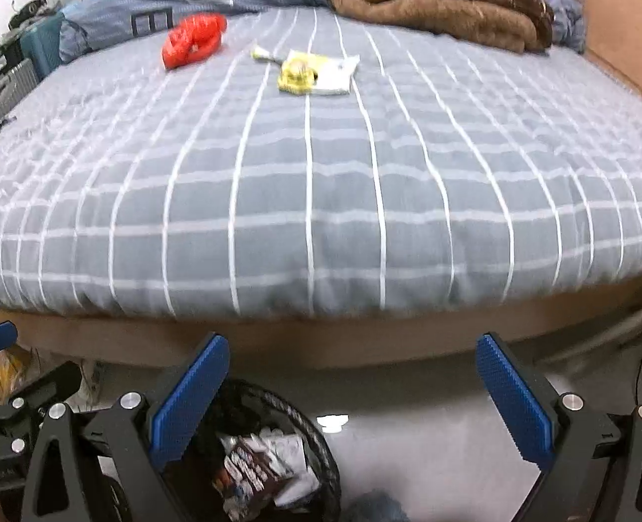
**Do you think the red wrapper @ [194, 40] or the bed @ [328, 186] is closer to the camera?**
Looks like the bed.

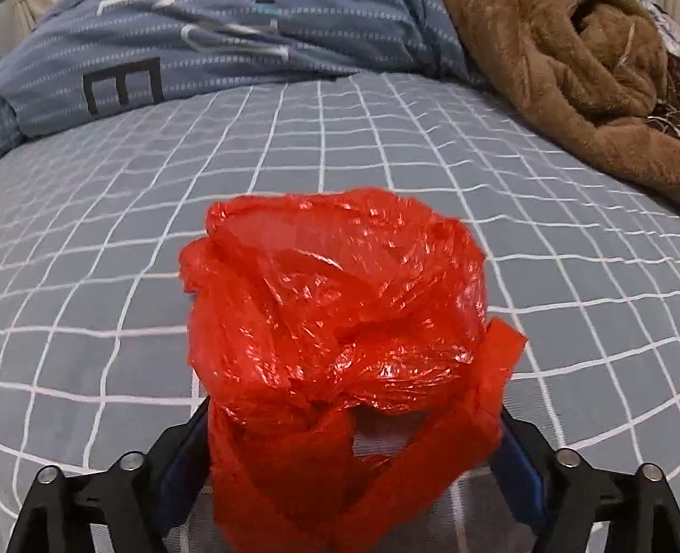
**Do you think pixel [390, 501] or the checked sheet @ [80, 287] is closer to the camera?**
Looks like pixel [390, 501].

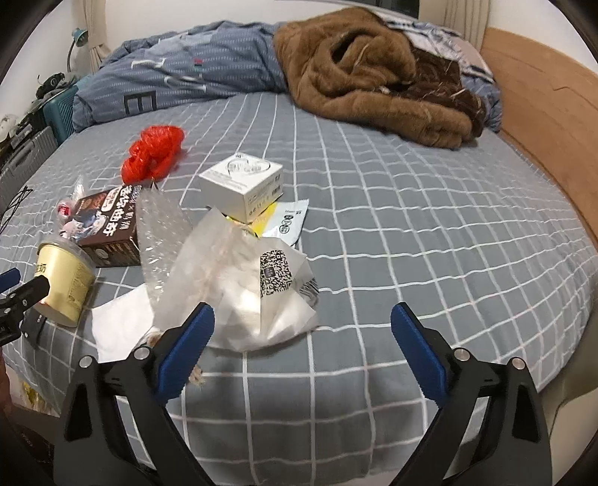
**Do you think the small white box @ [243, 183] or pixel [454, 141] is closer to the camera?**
Looks like the small white box @ [243, 183].

